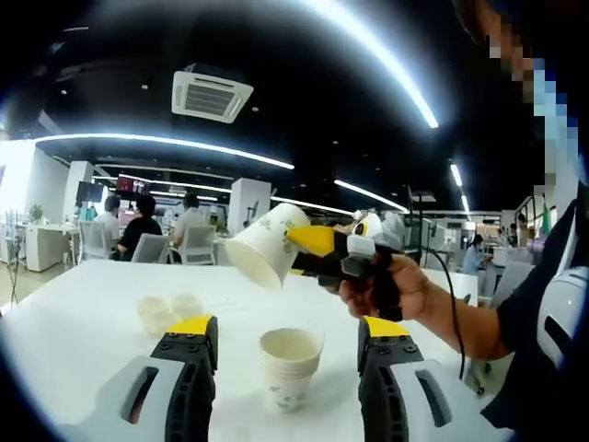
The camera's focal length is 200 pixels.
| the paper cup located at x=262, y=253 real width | 5.9cm |
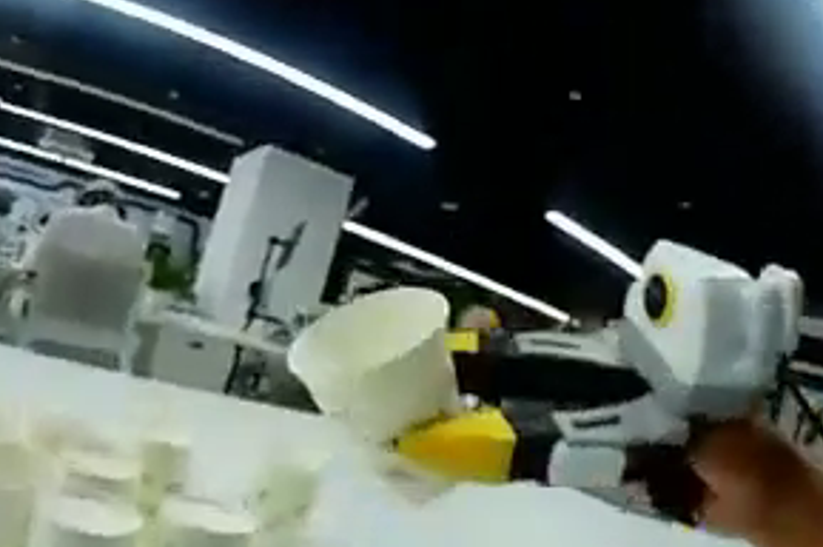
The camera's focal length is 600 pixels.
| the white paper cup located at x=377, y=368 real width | 6.0cm |
